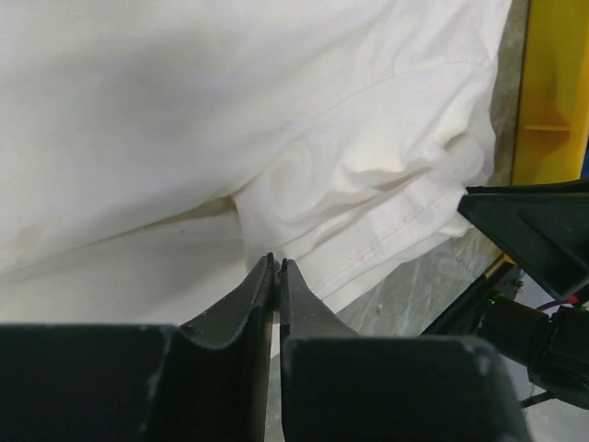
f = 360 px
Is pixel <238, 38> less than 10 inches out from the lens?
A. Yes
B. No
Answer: A. Yes
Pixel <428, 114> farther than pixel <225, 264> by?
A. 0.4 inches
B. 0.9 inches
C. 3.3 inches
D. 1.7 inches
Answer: D. 1.7 inches
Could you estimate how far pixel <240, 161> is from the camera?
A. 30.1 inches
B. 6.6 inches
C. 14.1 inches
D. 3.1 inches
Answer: B. 6.6 inches
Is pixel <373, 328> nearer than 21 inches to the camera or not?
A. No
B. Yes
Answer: B. Yes
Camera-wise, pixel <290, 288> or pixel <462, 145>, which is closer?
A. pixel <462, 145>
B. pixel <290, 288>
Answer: B. pixel <290, 288>
